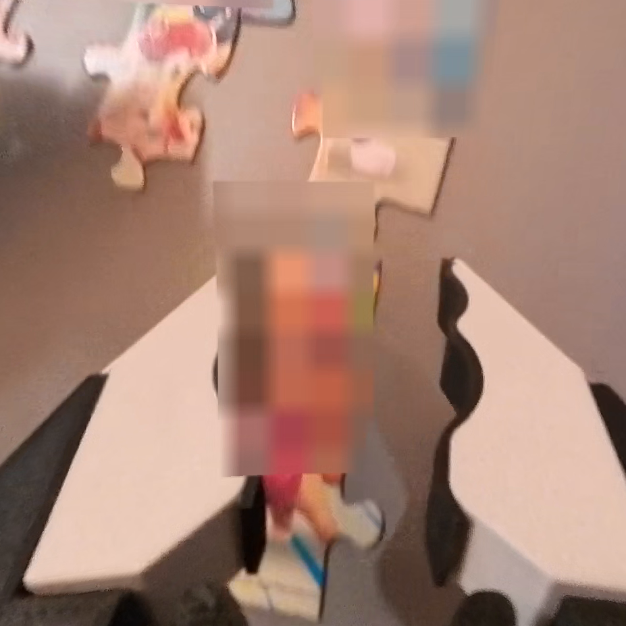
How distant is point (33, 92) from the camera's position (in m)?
0.220

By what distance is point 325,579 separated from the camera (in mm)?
172

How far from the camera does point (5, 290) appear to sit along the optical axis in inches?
8.27

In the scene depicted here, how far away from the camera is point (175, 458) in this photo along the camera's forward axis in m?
0.079

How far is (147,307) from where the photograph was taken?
197 mm

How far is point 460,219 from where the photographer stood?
178 mm

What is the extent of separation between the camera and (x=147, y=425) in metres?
0.084

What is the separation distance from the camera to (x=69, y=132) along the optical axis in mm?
214

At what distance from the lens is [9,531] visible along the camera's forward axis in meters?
0.070
